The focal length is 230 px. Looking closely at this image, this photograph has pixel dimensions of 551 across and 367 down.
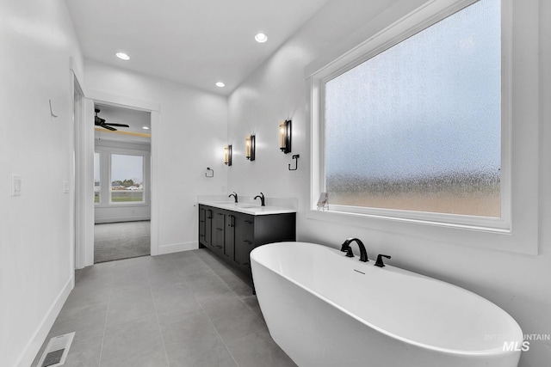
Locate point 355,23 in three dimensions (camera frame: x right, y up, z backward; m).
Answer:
(0.71, 1.42, -2.01)

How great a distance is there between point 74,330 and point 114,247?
2.75 metres

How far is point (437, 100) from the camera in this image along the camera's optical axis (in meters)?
1.57

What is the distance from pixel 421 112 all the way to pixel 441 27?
22.4 inches

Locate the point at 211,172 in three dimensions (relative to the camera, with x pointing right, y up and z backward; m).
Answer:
(-1.21, 0.21, -4.29)

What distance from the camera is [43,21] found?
1.74 m

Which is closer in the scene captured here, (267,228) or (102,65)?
(267,228)

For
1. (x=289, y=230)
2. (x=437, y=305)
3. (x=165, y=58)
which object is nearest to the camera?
(x=437, y=305)

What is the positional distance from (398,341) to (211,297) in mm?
1953

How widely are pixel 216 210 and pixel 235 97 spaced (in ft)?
7.02

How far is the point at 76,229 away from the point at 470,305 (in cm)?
416

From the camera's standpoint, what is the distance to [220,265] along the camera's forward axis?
3.29 metres

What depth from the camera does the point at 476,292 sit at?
1286 millimetres

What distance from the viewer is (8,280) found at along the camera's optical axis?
46.8 inches

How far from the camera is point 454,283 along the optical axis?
54.1 inches

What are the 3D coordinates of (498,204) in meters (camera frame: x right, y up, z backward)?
(1.27, -0.12, -1.29)

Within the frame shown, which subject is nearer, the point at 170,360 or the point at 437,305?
the point at 437,305

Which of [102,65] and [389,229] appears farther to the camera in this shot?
[102,65]

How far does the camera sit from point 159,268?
123 inches

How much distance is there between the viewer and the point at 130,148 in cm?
752

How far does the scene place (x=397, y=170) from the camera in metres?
1.83

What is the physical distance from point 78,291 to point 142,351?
4.80 feet

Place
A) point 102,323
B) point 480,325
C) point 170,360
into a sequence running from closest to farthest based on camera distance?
point 480,325
point 170,360
point 102,323
